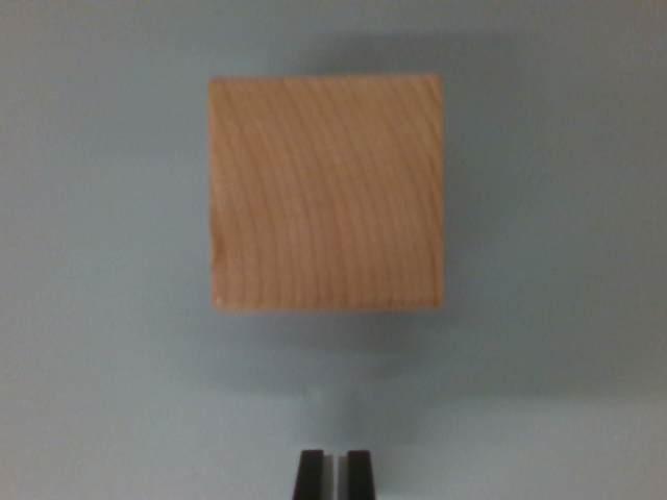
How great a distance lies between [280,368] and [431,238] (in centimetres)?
6.3

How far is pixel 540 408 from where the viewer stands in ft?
0.538

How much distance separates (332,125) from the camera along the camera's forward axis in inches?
4.70

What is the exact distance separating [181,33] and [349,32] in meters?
0.042

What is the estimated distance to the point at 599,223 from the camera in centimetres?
16.4

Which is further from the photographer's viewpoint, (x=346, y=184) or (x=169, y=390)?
(x=169, y=390)

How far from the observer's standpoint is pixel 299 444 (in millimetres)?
164

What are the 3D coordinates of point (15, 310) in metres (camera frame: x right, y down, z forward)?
(-0.082, 0.014, 0.163)

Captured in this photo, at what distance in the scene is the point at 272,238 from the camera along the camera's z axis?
120 mm

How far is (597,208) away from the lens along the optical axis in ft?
0.536

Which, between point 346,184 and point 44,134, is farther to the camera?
point 44,134

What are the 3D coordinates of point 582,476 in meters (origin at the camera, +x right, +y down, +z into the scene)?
(0.062, 0.056, 0.164)

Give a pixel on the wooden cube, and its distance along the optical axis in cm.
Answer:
(326, 193), 12.0 cm

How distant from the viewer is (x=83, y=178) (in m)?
0.163

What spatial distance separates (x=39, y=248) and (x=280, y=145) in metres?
0.080

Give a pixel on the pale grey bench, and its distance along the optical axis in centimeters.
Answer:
[94, 313], 16.3 centimeters

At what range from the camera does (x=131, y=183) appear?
0.163m

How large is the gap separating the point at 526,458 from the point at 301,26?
0.124m
